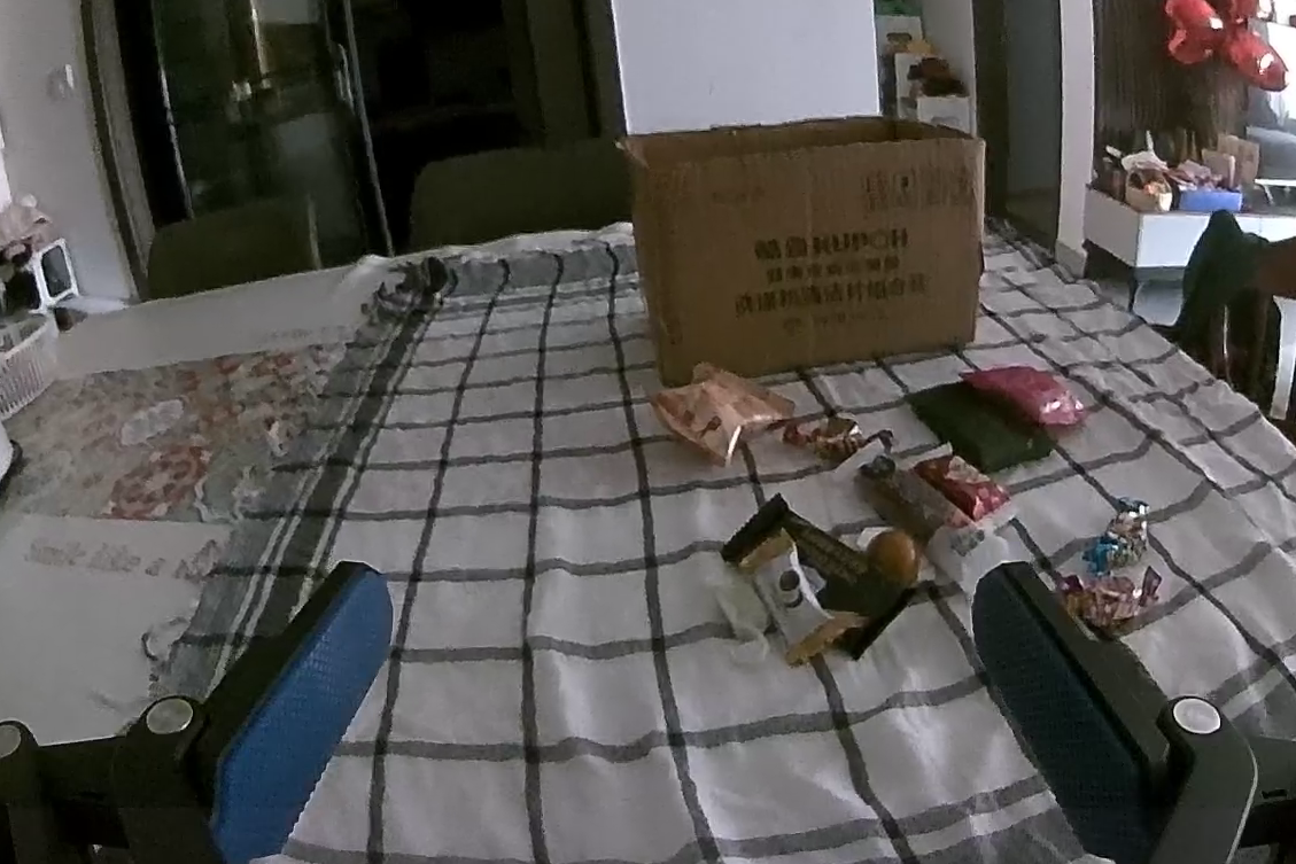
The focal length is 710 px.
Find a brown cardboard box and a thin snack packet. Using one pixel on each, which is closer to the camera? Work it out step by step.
Brown cardboard box: pixel (814, 242), depth ≈ 43.1 cm
Thin snack packet: pixel (719, 407), depth ≈ 38.2 cm
Comparison: 38.2 < 43.1
Answer: thin snack packet
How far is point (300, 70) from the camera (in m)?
1.547
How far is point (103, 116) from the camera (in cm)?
143.3
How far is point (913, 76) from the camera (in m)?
3.603
